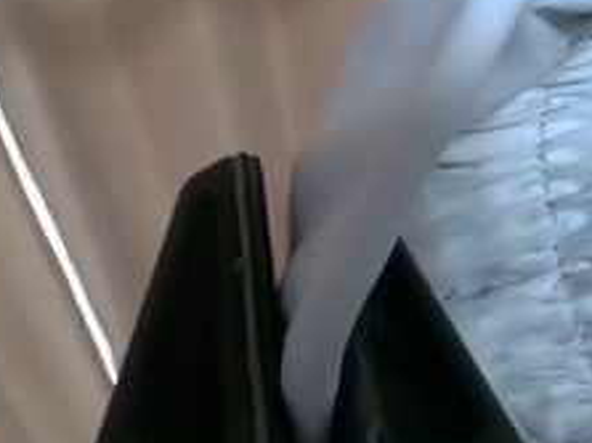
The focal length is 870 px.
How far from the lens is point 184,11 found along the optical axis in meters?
0.651

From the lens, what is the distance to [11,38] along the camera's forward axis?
605mm

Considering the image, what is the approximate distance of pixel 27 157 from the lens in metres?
0.664

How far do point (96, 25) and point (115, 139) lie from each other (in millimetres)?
99

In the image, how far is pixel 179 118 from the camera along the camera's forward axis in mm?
709

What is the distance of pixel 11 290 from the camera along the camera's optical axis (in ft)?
2.413

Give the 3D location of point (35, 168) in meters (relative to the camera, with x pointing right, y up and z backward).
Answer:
(-0.209, 0.043, -0.673)

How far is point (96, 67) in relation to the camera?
0.646 metres

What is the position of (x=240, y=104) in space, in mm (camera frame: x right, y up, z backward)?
(-49, 99, -725)

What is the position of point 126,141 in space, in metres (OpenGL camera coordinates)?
(-0.140, 0.065, -0.693)

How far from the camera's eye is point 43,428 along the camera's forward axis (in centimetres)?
85.6

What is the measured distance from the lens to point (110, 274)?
76.6 cm

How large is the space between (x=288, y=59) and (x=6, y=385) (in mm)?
407

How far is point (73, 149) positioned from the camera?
26.64 inches
